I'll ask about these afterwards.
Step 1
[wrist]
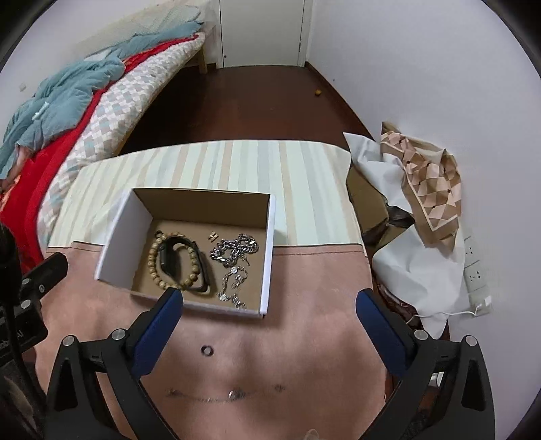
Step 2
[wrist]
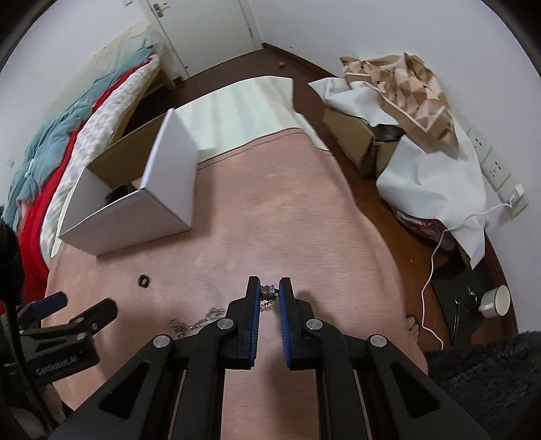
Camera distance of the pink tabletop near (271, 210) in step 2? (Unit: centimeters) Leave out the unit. 18.1
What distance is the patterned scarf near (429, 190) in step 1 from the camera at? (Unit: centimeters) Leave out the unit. 53.1
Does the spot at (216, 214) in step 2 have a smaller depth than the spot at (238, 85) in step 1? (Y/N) Y
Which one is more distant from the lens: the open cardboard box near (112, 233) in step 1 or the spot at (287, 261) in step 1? spot at (287, 261) in step 1
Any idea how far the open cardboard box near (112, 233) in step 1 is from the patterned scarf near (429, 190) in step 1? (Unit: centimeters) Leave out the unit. 80.2
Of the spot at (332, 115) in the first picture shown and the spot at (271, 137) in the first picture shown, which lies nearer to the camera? spot at (271, 137) in the first picture shown
